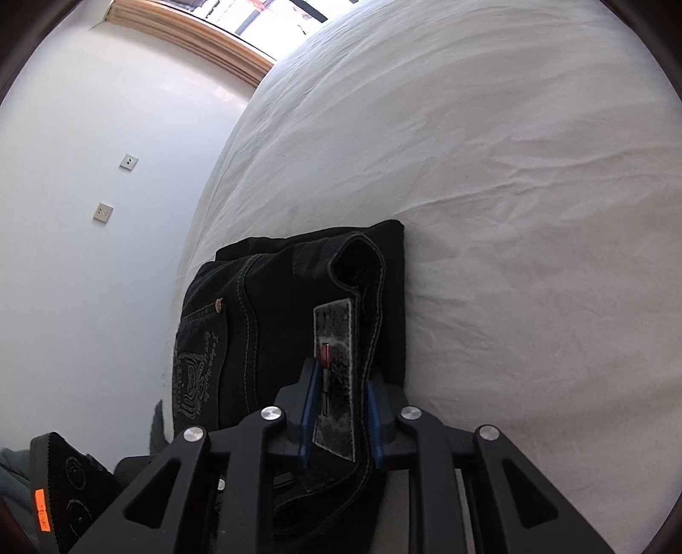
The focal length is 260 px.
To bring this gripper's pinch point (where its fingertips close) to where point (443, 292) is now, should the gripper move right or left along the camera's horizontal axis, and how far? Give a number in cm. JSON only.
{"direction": "right", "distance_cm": 4.8}

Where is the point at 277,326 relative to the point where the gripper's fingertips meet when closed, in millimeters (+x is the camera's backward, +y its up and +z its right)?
(-28, 16, -40)

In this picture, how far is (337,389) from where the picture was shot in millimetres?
113

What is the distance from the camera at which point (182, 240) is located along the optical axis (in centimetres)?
112.3

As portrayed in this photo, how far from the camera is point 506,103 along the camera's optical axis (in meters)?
0.110

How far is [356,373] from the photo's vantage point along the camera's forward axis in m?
0.109

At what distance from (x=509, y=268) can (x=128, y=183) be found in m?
1.502

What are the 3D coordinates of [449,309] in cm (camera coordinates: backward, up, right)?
(-11.5, -0.8, 5.1)

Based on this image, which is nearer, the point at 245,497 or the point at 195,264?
the point at 245,497

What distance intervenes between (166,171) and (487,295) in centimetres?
155.1

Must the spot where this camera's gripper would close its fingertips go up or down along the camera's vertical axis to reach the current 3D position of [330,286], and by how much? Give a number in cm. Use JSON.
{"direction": "up", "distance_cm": 4.0}

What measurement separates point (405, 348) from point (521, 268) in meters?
0.068

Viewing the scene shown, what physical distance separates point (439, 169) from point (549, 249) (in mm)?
82

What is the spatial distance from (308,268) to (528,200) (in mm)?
120

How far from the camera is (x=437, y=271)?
0.124 m

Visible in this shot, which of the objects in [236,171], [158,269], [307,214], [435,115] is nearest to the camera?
[435,115]

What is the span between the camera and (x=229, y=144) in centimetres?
60.3

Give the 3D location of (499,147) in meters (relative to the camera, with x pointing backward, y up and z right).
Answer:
(-0.112, 0.084, 0.091)

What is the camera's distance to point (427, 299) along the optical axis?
124mm

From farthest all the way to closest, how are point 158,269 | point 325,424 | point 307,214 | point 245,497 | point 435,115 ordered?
1. point 158,269
2. point 307,214
3. point 435,115
4. point 325,424
5. point 245,497

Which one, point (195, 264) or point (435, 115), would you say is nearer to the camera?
point (435, 115)

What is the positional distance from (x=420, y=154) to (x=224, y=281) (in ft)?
0.615

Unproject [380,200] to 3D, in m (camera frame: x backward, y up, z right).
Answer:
(-0.163, 0.061, 0.026)

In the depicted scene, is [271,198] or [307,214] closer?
[307,214]

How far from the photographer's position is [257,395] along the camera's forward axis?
0.506 feet

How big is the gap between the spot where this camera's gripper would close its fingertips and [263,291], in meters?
0.073

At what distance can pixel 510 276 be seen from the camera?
98mm
